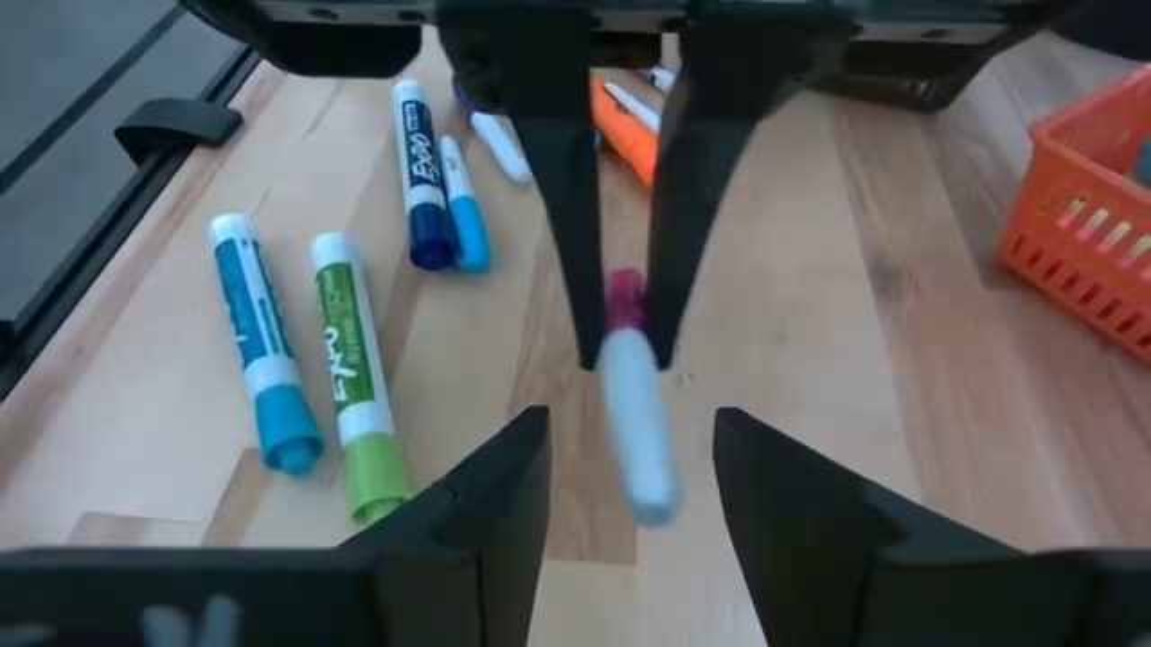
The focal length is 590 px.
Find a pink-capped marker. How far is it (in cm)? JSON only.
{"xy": [624, 367], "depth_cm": 11.9}
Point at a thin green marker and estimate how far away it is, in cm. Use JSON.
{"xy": [373, 464], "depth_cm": 17.4}
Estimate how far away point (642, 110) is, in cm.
27.6
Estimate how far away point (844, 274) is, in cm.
23.1
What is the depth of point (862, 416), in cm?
19.5
